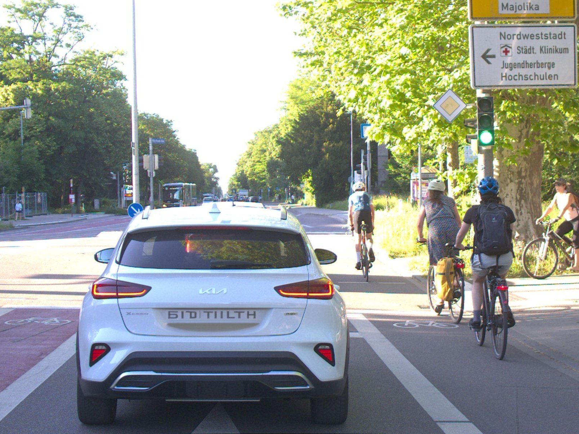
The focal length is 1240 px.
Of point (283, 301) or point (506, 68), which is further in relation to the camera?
point (506, 68)

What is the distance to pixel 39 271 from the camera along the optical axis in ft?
81.8

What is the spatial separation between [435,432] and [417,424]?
34 centimetres

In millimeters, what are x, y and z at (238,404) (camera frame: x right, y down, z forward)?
(-309, 1140, 7565)

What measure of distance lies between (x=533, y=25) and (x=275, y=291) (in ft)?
53.4

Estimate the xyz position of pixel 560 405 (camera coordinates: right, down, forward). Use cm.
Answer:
(207, 143, 950)

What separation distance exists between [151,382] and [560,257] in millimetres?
15099

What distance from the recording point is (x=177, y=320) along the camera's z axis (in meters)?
7.48

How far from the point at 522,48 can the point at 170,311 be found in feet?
46.1

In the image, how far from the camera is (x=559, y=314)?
16.0 metres

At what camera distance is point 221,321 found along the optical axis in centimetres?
752

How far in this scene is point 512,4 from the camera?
2034cm

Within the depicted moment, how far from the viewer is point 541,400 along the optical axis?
970cm

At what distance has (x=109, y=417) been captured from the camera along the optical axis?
25.0 feet

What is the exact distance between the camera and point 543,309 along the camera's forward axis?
16.8 metres

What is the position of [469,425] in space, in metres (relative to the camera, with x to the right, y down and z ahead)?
(1.25, 1.44, 8.66)

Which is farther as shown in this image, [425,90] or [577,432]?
[425,90]

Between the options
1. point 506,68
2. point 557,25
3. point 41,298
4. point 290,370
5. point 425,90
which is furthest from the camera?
point 557,25

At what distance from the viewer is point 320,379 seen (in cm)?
763

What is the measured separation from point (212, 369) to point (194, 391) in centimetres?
21

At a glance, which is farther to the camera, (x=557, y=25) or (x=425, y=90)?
(x=557, y=25)

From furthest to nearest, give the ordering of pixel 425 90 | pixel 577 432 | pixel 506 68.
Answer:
pixel 425 90 → pixel 506 68 → pixel 577 432

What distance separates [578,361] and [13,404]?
550 cm
